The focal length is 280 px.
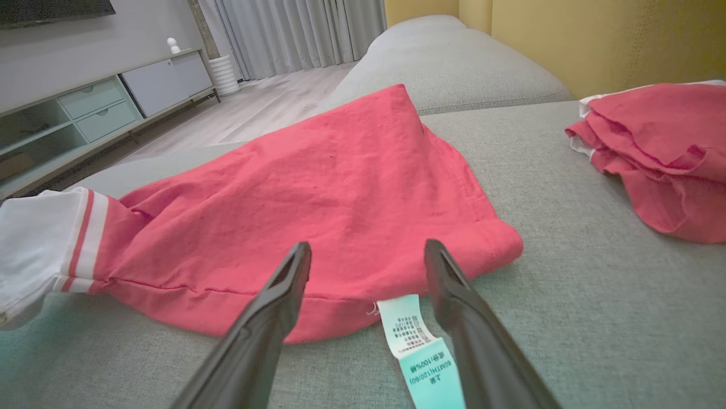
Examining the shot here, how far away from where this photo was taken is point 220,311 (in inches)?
6.68

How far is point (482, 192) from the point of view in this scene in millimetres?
212

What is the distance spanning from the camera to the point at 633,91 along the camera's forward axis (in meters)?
0.222

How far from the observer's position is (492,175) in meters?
0.234

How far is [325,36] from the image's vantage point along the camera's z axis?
320.7 centimetres

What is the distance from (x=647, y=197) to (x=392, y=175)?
6.70 inches

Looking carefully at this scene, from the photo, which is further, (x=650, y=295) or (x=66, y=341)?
(x=66, y=341)

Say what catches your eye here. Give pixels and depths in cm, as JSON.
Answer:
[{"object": "yellow wall", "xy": [595, 40], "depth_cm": 47.6}, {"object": "care label", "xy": [417, 347], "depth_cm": 13.6}]

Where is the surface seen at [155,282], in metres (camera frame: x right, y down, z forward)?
(-0.138, 0.037, 0.182)

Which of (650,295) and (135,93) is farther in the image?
(135,93)

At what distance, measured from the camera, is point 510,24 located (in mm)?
957

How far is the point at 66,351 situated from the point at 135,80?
2.520 meters

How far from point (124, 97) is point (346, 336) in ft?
8.367

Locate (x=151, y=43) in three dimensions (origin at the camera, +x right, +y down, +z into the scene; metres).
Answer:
(-1.881, -1.627, 2.387)

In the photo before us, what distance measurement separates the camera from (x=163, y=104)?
2.159 meters

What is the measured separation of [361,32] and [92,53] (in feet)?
8.225

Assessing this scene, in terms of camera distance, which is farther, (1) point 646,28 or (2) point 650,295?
(1) point 646,28

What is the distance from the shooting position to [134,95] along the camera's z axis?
1.919 meters
